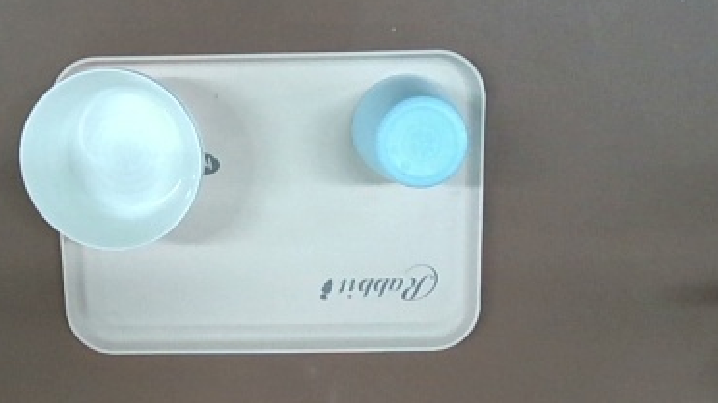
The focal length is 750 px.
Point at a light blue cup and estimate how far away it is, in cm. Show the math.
Location: (412, 137)
Edge pixels: (372, 170), (445, 97)
Size in the image = sqrt((445 - 372)**2 + (170 - 97)**2) = 103 px
Physical size ~ 6.2 cm
Depth = focal length * physical size / size in the image = 750 * 6.2 / 103 = 45.1 cm
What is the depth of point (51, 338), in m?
0.573
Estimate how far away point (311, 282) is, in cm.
55.8
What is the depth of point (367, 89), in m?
0.531
